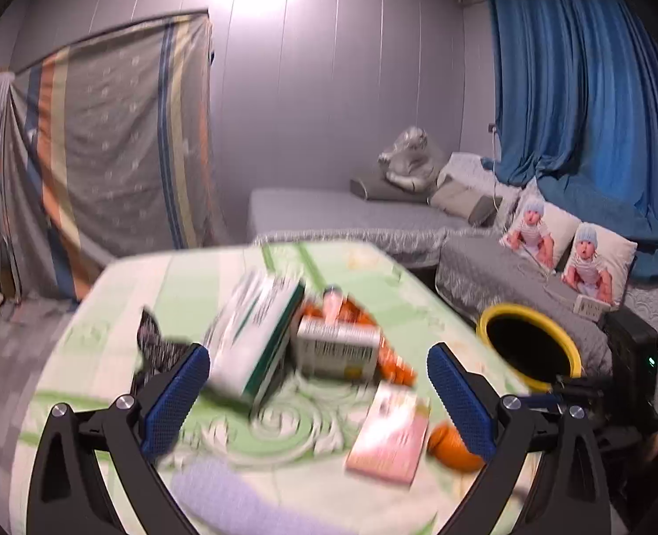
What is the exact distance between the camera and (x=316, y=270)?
56.4cm

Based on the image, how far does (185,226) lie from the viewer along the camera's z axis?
1331 millimetres

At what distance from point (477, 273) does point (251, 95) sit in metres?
1.785

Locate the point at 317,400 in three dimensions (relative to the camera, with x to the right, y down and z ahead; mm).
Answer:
(-12, 154, 288)

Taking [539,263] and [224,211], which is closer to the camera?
[539,263]

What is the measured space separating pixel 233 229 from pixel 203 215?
0.613 metres

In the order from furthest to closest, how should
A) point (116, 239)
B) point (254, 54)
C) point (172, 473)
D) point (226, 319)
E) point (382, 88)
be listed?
point (382, 88), point (254, 54), point (116, 239), point (226, 319), point (172, 473)

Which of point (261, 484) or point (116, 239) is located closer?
point (261, 484)

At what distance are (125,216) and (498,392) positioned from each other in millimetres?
1662

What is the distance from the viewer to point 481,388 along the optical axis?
0.250 feet

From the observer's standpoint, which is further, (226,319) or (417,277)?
(417,277)

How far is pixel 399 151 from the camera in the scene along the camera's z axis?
1.834 meters

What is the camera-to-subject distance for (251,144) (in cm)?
173.7

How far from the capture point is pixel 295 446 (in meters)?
0.228

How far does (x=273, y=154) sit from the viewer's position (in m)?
1.822

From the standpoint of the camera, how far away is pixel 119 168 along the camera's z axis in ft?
3.445

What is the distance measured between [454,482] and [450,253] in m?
1.224

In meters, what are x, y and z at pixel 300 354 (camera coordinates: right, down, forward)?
(-0.035, 0.107, 0.319)

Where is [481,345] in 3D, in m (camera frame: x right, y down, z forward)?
(0.246, 0.125, 0.376)

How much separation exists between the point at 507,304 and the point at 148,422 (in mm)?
1186

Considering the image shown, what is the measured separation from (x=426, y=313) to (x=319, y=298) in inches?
7.49

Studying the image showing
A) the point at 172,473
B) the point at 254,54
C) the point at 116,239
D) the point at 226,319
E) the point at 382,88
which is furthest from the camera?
the point at 382,88

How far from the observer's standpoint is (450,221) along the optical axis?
5.343ft
